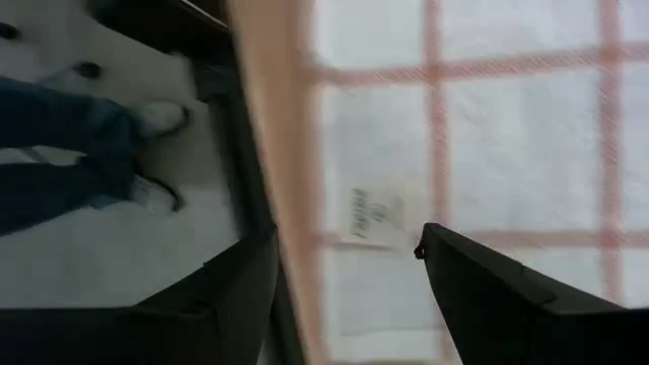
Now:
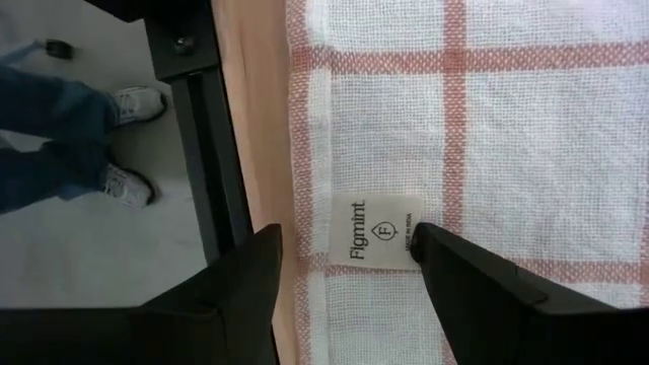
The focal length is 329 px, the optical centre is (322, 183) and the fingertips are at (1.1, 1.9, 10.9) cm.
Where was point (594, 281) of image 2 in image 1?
[561, 246]
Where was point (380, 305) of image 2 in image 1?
[381, 275]
